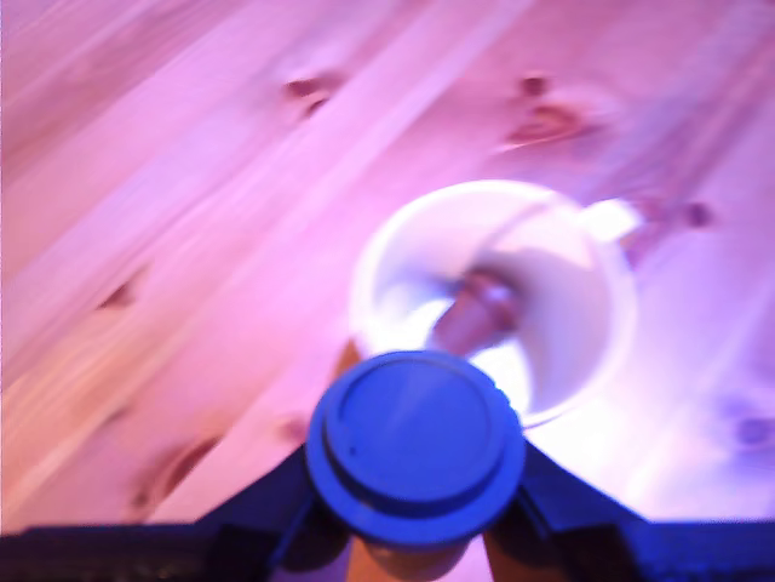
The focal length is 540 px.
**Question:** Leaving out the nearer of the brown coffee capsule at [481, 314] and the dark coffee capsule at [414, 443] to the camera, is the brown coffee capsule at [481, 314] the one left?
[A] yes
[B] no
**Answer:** [A] yes

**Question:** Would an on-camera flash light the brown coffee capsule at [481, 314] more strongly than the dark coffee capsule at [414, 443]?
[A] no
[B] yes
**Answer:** [A] no

